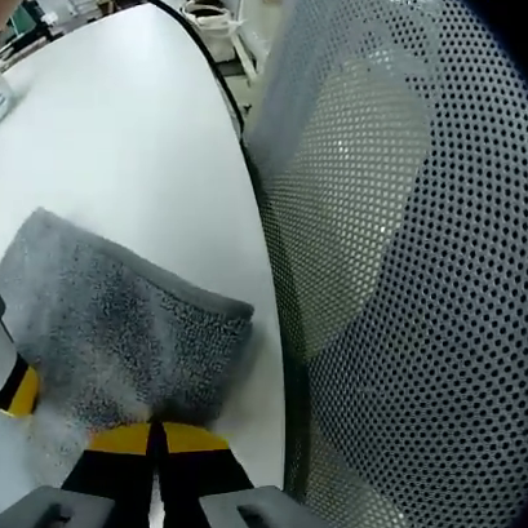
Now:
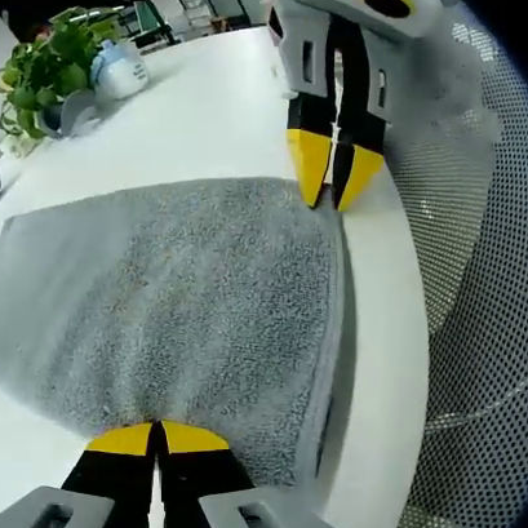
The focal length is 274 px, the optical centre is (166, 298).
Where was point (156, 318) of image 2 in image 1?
[18, 463]
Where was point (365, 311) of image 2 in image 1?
hidden
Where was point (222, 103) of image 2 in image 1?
[66, 132]
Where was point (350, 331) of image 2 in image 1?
hidden
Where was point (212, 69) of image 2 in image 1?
[71, 74]
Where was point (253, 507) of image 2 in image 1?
on the gripper
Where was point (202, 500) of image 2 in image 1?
on the gripper
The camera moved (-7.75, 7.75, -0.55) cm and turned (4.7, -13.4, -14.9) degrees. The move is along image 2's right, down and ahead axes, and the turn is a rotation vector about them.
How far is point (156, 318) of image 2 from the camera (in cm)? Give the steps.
In image 1: (18, 463)
Lens distortion: too large to triangulate
Estimated depth ≈ 14.4 cm
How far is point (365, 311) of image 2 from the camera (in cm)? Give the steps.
In image 1: hidden, so can't triangulate
Estimated depth ≈ 11.1 cm
